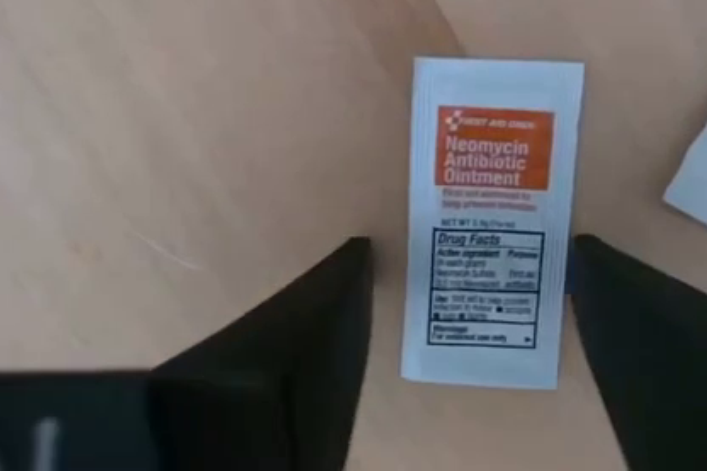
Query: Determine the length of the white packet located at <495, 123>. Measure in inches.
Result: 2.5 in
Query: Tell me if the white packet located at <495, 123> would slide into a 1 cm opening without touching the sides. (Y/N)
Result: N
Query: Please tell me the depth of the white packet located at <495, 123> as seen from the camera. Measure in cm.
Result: 10.3 cm
